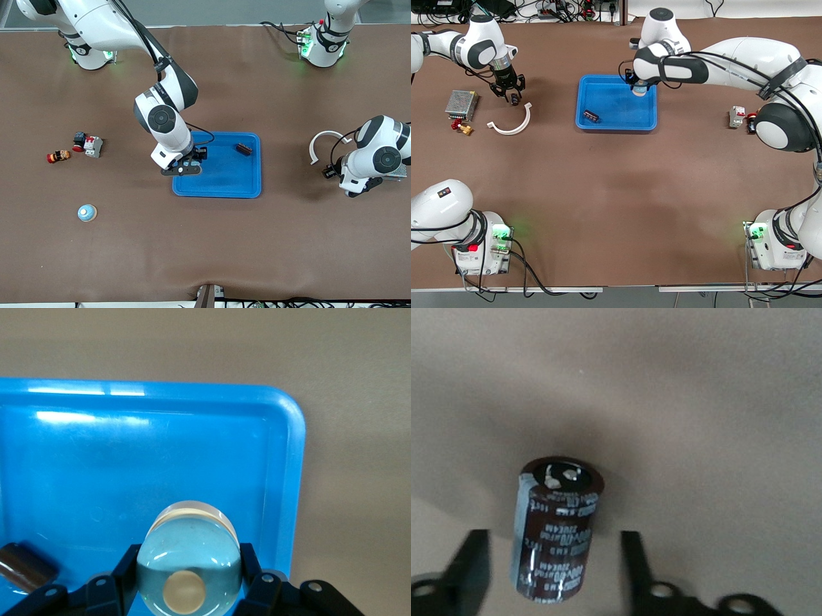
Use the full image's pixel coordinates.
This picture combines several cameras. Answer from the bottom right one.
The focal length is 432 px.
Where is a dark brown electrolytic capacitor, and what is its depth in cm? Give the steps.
Position in the image: (557, 528)
Opposite edges: (547, 603), (564, 457)
Size in the image = sqrt((564 - 547)^2 + (603 - 457)^2) = 147 px
True size: about 5.3 cm
Distance from the camera = focal length * true size / size in the image = 432 * 5.3 / 147 = 15.6 cm
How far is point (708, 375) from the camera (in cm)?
14.8
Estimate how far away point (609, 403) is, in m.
0.157
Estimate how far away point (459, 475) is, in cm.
17.8
